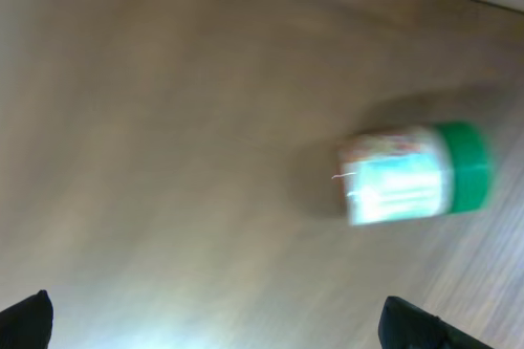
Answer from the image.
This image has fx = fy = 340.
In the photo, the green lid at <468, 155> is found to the right of the gripper.
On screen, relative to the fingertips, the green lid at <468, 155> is higher.
